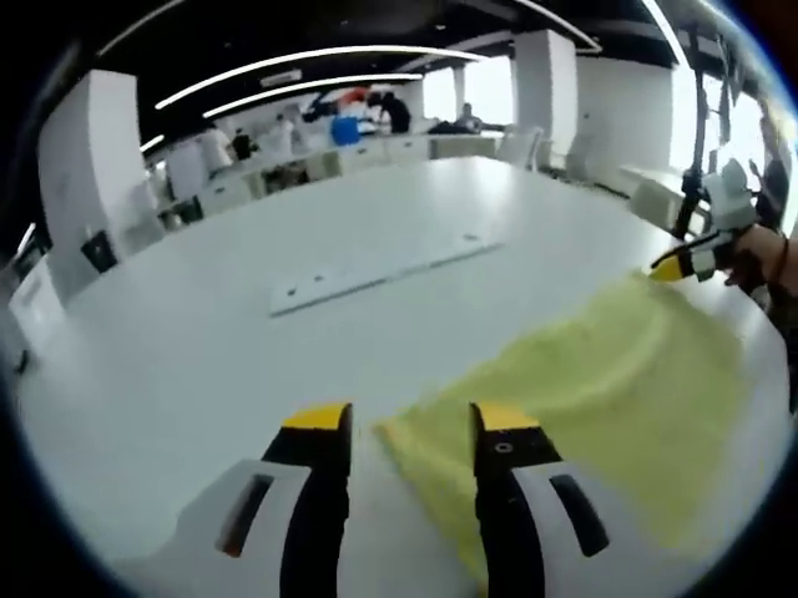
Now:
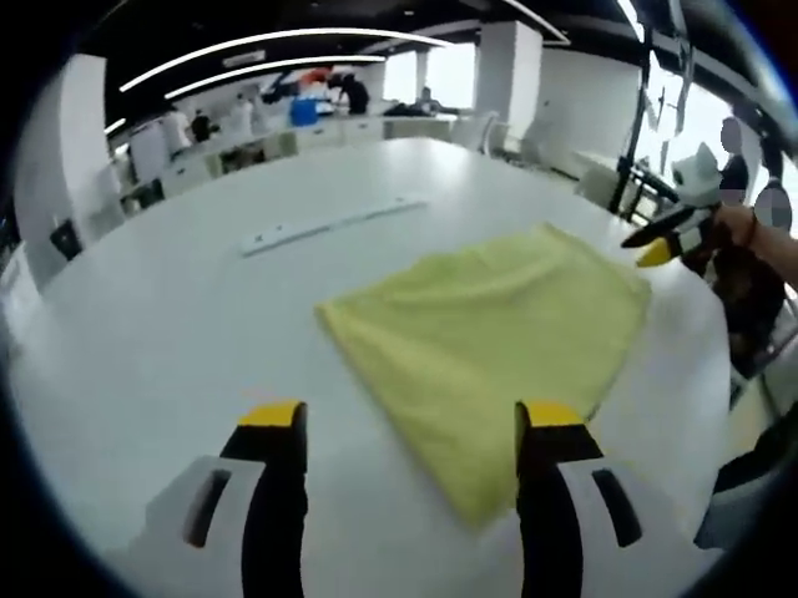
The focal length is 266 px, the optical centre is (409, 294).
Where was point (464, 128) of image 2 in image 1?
[510, 146]
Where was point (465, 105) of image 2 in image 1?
[507, 121]
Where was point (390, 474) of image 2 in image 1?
out of view
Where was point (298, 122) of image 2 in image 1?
[340, 141]
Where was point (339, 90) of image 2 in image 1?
[380, 108]
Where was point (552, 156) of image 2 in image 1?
[598, 171]
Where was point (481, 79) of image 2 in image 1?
[521, 93]
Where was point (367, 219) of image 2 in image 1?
[434, 267]
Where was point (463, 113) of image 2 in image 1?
[507, 130]
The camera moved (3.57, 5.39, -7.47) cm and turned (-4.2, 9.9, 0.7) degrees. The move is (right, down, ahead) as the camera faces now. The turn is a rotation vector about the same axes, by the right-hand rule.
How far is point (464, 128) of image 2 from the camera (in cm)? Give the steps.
Same point in image 1: (510, 146)
Lens distortion: too large to triangulate
Depth ≈ 206.9 cm
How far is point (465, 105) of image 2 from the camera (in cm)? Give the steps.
Same point in image 1: (507, 121)
Lens distortion: too large to triangulate
Depth ≈ 399.2 cm
